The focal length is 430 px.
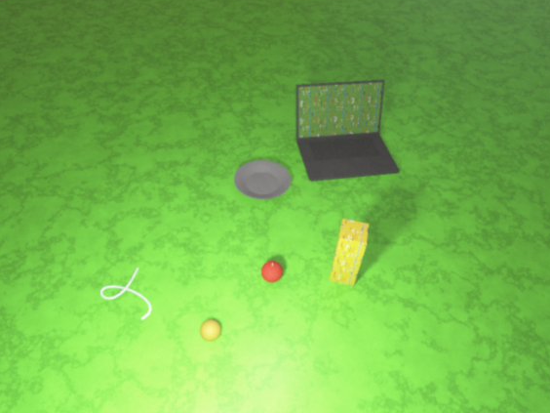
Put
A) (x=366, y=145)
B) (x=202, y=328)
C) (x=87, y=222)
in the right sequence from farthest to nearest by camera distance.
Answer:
1. (x=366, y=145)
2. (x=87, y=222)
3. (x=202, y=328)

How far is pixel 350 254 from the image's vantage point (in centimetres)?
115.8

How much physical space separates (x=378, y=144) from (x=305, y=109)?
0.325m

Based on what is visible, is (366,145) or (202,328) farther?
(366,145)

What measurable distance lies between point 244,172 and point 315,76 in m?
0.778

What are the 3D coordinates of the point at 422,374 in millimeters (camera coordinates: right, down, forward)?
(376, 426, 1083)

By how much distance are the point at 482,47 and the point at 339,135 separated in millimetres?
1235

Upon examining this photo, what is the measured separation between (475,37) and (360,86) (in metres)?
1.238

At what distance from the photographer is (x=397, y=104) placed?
1929mm

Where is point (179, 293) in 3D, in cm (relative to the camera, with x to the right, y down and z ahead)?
(-27.0, 24.6, 121.8)

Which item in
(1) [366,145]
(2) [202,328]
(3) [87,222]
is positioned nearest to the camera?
(2) [202,328]

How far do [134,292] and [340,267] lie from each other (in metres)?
0.587

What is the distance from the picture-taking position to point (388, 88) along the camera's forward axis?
6.637 feet

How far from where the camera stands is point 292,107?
187.8 centimetres

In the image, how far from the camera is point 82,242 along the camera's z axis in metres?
1.328

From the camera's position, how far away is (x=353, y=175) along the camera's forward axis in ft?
5.163

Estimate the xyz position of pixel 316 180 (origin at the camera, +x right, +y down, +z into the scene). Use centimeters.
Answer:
(15.1, -9.6, 155.5)

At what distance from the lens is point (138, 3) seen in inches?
100.78

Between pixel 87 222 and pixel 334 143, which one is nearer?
pixel 87 222

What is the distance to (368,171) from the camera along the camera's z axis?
62.67 inches

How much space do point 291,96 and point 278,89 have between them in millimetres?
78

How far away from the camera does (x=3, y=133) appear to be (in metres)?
1.676
